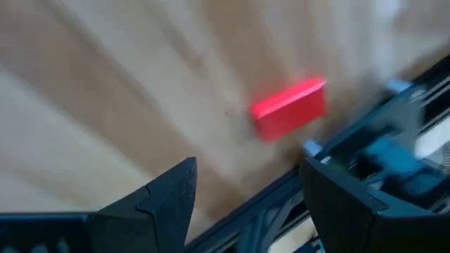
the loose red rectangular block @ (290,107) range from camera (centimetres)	18.1
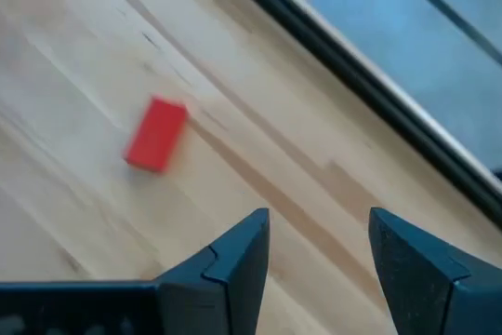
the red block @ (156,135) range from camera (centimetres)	25.1
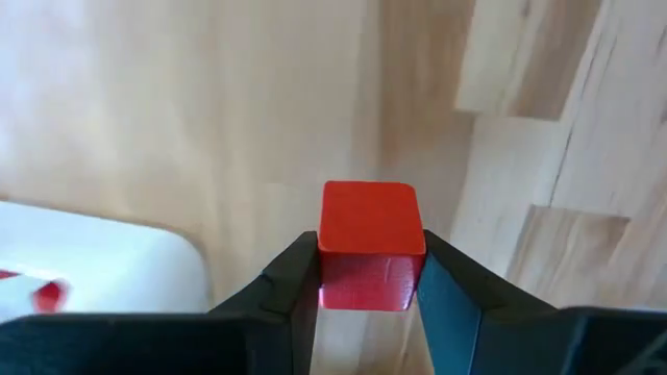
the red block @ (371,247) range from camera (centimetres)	8.9
